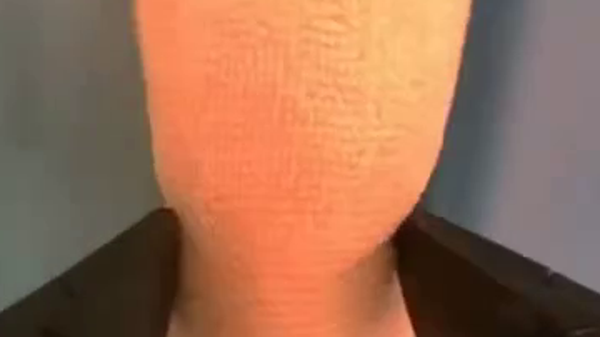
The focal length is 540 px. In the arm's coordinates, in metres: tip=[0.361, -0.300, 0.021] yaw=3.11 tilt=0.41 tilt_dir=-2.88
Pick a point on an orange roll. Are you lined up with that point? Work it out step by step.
Orange roll: at (279, 214)
Where the gripper would land: (284, 224)
Error right in the picture: about -0.009 m
Error up in the picture: about 0.009 m
Picture right, in the arm's axes = (cos(yaw), sin(yaw)) = (cos(3.11), sin(3.11)) = (-1.000, 0.032)
Picture up, in the arm's axes = (-sin(yaw), cos(yaw)) = (-0.032, -1.000)
Move = error right * picture right + error up * picture up = -0.009 * (-1.000, 0.032) + 0.009 * (-0.032, -1.000) = (0.009, -0.009) m
New position = tip + move = (0.361, -0.300) + (0.009, -0.009) = (0.370, -0.309) m
Distance to move = sqrt(0.009^2 + (-0.009)^2) = 0.013 m
Lined up (within 0.02 m)? 0.013 < 0.02, so yes
